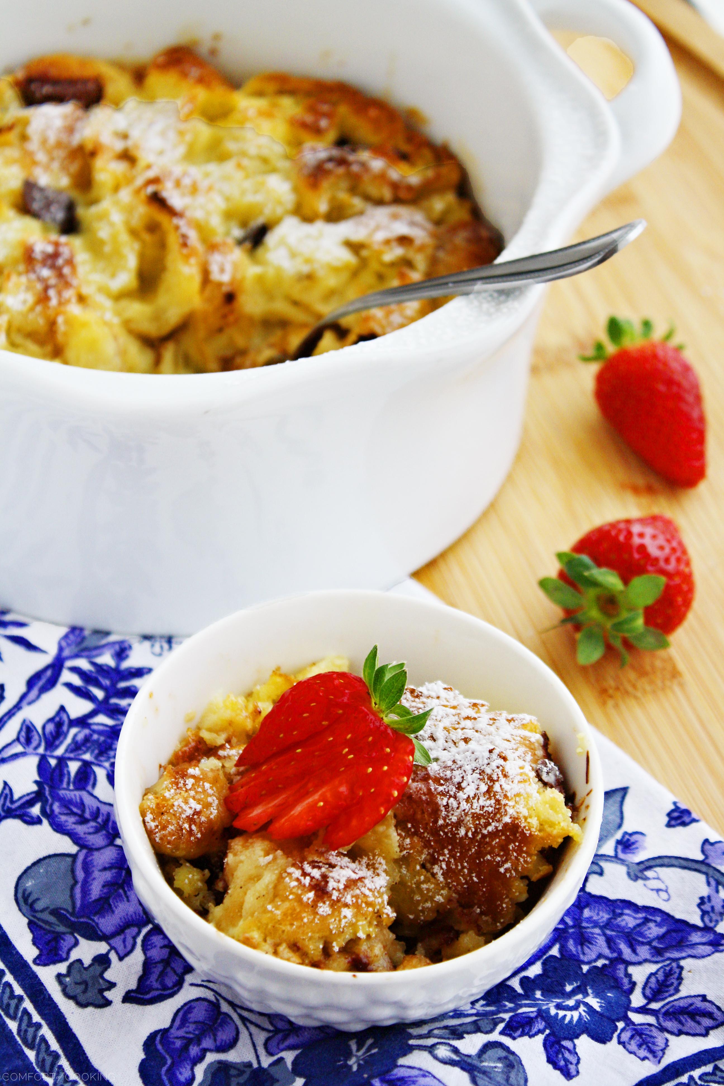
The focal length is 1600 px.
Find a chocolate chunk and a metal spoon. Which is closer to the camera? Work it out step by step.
Chocolate chunk: pixel (62, 91), depth ≈ 54.1 cm
Metal spoon: pixel (488, 277), depth ≈ 43.5 cm
Depths: 43.5 < 54.1
Closer to the camera: metal spoon
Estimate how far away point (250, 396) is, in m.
0.399
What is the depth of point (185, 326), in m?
0.502
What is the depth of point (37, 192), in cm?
50.3
